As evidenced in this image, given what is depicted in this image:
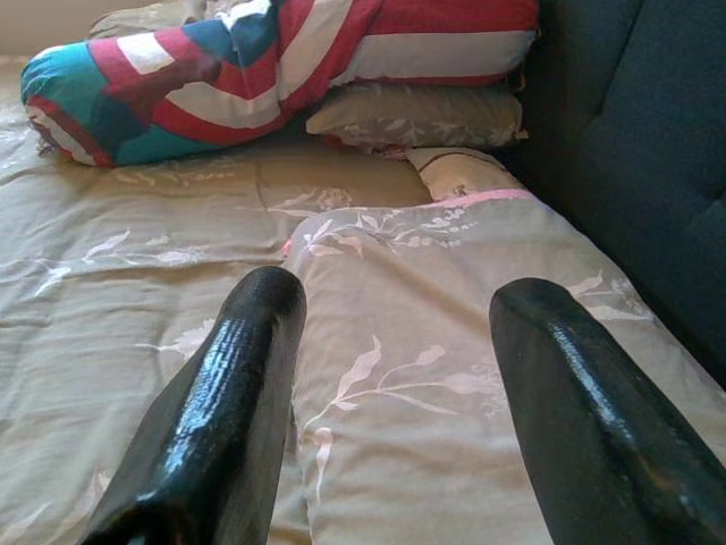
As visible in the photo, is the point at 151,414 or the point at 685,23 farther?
the point at 685,23

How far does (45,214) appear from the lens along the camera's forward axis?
0.699 metres

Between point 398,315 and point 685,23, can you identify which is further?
point 685,23

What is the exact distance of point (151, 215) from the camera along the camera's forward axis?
72.6cm

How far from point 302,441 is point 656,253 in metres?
0.546

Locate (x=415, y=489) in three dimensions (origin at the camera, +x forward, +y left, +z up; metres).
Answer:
(0.324, -0.034, -0.155)

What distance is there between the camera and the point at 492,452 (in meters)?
0.344

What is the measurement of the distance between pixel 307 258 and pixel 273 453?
476 mm

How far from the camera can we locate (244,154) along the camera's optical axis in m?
0.870

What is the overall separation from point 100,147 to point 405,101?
0.535 metres

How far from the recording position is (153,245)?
67.2 cm

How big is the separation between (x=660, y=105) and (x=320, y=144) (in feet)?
1.923

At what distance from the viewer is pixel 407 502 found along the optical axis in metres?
0.318

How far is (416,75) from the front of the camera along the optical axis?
0.794m

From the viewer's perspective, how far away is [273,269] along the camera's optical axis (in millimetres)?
98

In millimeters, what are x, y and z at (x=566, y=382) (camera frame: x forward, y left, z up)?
(71, -31, -17)

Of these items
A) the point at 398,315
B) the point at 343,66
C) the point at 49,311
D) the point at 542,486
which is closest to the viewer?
the point at 542,486

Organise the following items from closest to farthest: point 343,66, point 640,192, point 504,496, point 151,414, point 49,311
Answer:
1. point 151,414
2. point 504,496
3. point 49,311
4. point 640,192
5. point 343,66

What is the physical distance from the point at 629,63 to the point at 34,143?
1.023 metres

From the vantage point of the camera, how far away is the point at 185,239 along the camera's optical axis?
2.263 ft

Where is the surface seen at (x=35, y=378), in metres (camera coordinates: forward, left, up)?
(0.490, 0.362, -0.114)

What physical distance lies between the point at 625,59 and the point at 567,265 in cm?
36.3

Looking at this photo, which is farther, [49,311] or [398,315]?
[49,311]
